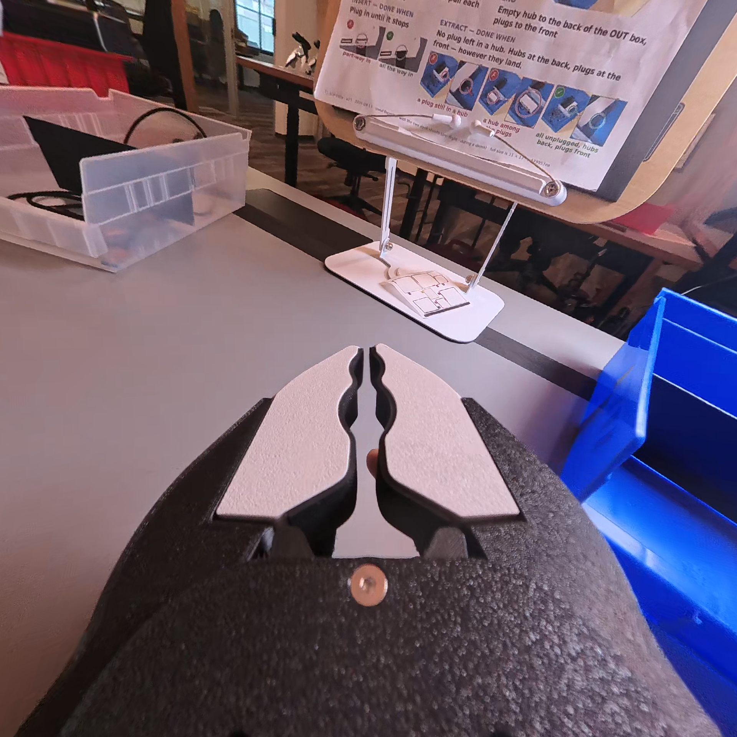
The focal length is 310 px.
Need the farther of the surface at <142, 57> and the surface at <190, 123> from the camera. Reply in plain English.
It's the surface at <142, 57>.

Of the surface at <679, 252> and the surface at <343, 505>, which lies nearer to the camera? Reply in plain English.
I'd say the surface at <343, 505>.

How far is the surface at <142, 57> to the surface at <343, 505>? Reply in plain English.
About 431.7 centimeters.

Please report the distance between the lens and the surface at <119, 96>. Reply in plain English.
About 44.2 centimeters.

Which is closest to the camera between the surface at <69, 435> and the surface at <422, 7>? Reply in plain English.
The surface at <69, 435>, by the look of it.

